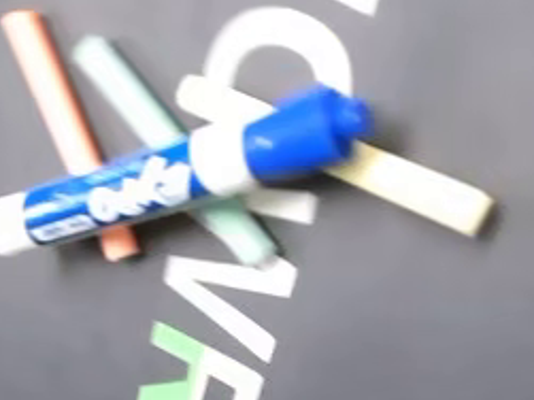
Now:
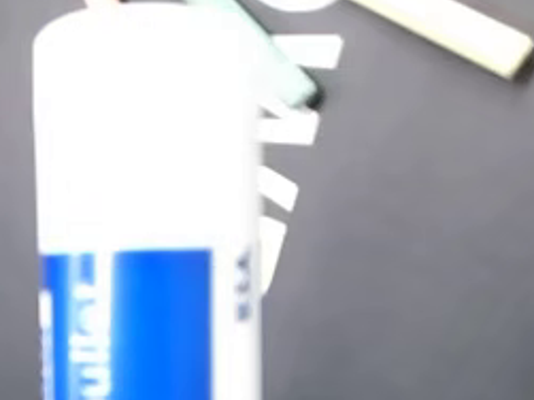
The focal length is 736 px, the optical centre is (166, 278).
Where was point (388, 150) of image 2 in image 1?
[364, 313]
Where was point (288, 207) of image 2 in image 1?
[265, 358]
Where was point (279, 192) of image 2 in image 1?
[257, 343]
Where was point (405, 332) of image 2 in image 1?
out of view
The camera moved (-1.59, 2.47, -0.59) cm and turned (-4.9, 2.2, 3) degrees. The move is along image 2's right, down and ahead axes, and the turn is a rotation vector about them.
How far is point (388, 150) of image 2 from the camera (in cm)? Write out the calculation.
In image 1: (364, 313)
Lens distortion: small
With the camera's turn undone = (364, 313) rotated by (4.9, -2.2, -3) degrees = (334, 240)
Shift in y = 240 − 150 = 90 px
Pixels from centre = 240 − 278 = -38 px
Depth = (focal length × move down − pixels from centre × move ahead) / shift = (736 × 2.47 − (-38) × (-0.59)) / 90 = (1817.92 − 22.42) / 90 = 1795.5 / 90 = 19.9 cm
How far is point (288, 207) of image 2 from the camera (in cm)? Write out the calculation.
In image 1: (265, 358)
Lens distortion: small
With the camera's turn undone = (265, 358) rotated by (4.9, -2.2, -3) degrees = (238, 290)
Shift in y = 290 − 207 = 83 px
Pixels from centre = 290 − 278 = 12 px
Depth = (focal length × move down − pixels from centre × move ahead) / shift = (736 × 2.47 − 12 × (-0.59)) / 83 = (1817.92 − (-7.08)) / 83 = 1825 / 83 = 22.0 cm
